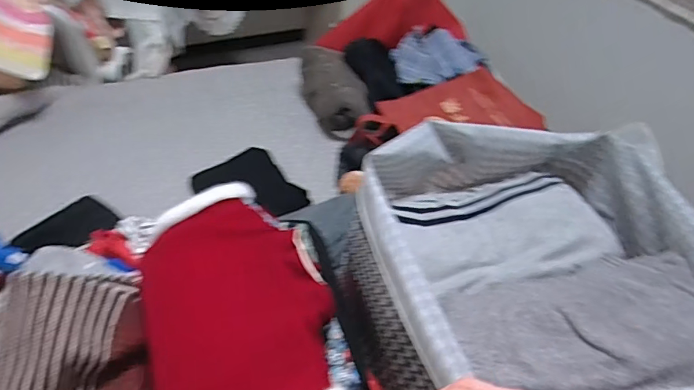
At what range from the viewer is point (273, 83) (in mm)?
1806

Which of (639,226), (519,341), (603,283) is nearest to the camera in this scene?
(519,341)

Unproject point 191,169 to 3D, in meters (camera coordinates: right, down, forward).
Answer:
(-0.499, -0.083, 1.489)

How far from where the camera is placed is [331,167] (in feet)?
4.871

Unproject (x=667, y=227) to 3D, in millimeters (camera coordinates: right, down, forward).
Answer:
(479, 49, 695)

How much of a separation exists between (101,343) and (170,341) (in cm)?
13.1

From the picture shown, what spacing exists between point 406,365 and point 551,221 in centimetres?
34.8

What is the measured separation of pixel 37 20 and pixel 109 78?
1.098 feet

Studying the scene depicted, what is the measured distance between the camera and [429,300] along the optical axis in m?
0.528

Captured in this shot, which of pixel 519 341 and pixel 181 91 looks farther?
pixel 181 91

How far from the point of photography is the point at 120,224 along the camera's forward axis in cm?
113.9

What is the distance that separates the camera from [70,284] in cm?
63.9

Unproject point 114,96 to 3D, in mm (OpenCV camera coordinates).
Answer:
(-848, -358, 1692)

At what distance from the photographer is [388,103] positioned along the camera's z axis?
150.7cm

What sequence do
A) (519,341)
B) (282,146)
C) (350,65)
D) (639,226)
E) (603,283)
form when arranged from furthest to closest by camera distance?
(350,65) > (282,146) > (639,226) > (603,283) > (519,341)

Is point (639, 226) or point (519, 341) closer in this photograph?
point (519, 341)

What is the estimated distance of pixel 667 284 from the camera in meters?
0.631

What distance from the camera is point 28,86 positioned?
4.951 feet

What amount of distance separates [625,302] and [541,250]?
133 mm

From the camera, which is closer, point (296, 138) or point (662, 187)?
point (662, 187)

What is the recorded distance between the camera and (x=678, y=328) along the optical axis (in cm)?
58.2

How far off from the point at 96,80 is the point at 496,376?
1733 mm

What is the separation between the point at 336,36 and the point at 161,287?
4.795ft
